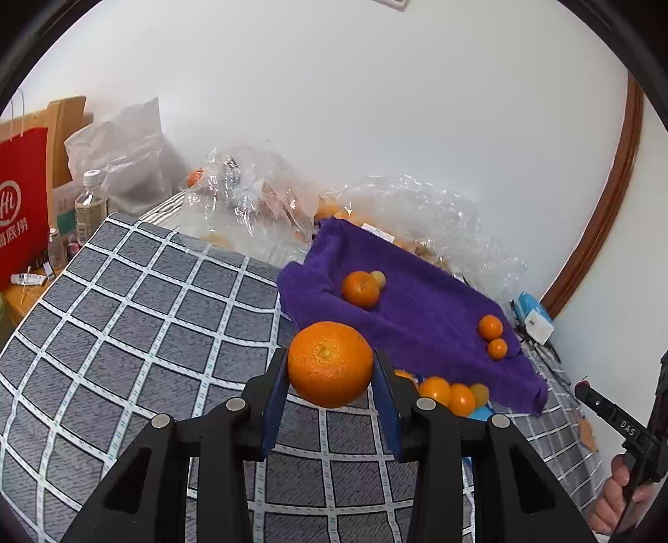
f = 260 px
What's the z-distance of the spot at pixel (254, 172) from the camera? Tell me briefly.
The spot at pixel (254, 172) sits about 0.314 meters away.
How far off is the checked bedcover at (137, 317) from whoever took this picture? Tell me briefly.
Depth: 0.153 meters.
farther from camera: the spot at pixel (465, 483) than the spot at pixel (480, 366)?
No
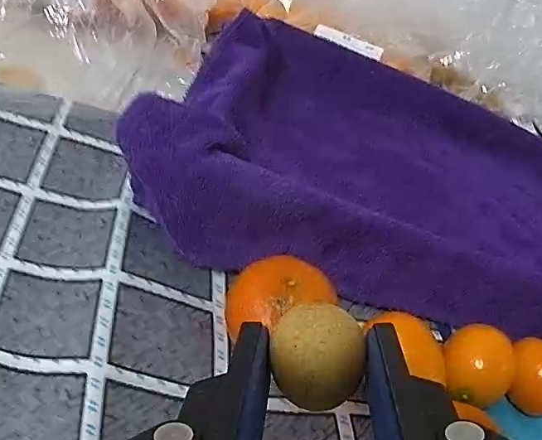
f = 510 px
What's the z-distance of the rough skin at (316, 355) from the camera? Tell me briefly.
The rough skin at (316, 355) sits about 0.110 meters away.
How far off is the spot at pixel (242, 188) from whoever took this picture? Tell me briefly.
Depth: 0.187 meters.
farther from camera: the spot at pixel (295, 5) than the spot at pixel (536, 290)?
Yes
